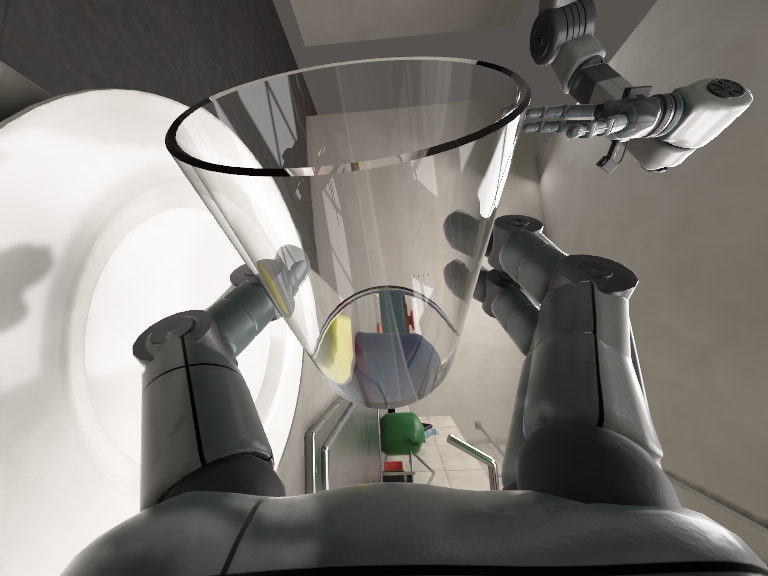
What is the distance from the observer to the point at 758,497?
1.346 m

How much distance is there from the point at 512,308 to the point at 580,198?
303.5 cm

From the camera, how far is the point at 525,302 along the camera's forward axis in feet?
0.321

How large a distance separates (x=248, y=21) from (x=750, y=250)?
11.373 feet

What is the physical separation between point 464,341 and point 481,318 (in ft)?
1.003

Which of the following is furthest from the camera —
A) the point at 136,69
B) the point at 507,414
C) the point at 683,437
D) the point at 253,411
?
the point at 507,414

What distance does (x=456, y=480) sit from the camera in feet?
4.171

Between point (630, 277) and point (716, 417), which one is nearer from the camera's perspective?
point (630, 277)

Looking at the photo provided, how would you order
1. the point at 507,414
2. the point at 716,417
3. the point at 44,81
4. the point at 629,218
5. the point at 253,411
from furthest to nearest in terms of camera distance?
the point at 507,414 → the point at 629,218 → the point at 716,417 → the point at 44,81 → the point at 253,411

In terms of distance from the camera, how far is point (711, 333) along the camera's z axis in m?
1.505

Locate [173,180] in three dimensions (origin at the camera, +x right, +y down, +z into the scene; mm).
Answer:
(-96, -49, 126)

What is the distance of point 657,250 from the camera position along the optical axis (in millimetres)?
1784

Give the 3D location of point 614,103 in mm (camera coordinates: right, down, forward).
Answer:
(364, -291, 438)

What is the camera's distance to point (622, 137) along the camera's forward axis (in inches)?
17.01

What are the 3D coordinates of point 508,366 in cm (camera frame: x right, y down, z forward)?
(128.4, 81.0, 286.6)

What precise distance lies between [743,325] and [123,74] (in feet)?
9.766

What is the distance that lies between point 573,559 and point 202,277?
0.179 metres

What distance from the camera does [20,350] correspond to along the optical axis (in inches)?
2.79

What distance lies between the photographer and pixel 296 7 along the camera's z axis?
3264 mm

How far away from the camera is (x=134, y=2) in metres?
1.156

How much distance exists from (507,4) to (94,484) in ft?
16.494

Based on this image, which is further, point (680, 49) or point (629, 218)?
point (629, 218)

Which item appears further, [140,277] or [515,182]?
[515,182]
